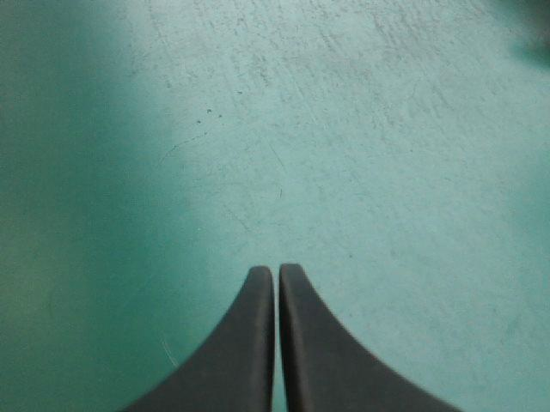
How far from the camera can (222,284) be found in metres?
0.250

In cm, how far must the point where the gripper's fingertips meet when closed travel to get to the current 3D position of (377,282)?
14.6

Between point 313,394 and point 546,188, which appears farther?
point 546,188

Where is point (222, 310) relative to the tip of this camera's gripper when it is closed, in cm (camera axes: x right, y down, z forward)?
(-3.0, 4.0, 12.2)

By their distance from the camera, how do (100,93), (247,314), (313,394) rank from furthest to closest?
(100,93) → (247,314) → (313,394)

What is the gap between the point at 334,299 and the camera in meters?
0.245

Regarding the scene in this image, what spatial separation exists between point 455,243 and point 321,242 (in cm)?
8.2

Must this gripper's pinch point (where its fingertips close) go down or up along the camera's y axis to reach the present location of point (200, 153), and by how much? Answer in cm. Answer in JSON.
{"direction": "up", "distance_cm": 5.4}

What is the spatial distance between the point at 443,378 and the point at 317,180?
0.447ft

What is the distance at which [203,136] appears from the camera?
313mm

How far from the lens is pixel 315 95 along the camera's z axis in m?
0.335

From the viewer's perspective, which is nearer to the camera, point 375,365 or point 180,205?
point 375,365

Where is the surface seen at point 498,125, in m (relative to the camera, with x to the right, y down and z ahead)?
(0.166, -0.044, 0.316)

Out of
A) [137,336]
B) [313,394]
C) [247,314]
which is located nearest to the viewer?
[313,394]

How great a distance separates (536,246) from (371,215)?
99mm

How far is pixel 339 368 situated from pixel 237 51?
1.091 ft

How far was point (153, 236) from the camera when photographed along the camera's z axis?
26.8 cm

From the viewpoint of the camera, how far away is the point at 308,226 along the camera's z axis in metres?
0.271

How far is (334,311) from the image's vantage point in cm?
24.1

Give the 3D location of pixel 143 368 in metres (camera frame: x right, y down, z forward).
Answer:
(-0.068, 0.097, 0.225)

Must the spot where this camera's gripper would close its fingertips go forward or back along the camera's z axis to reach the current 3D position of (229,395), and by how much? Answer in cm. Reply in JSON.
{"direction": "back", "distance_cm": 5.8}

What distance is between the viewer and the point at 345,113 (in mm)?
324

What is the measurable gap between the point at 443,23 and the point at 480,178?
0.169 m

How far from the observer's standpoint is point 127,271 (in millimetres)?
255

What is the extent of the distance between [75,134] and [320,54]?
205 mm

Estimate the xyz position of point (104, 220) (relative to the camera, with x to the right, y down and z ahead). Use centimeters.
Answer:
(-10.8, 2.3, 27.5)

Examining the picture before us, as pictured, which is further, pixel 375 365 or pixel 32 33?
pixel 32 33
